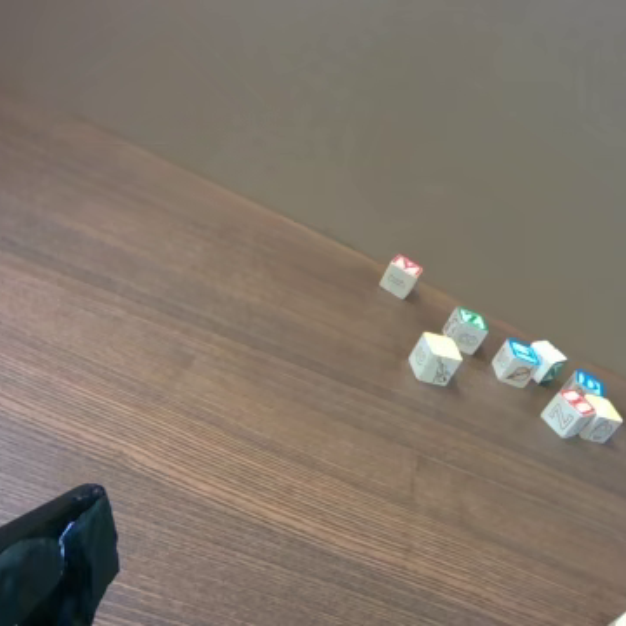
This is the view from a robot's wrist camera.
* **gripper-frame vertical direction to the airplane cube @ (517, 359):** down
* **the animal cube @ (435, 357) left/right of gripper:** right
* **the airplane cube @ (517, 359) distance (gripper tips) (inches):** 17.4
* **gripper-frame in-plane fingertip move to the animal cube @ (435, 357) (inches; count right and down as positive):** (1.3, 6.3)
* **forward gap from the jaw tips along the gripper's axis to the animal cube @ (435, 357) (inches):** 12.8
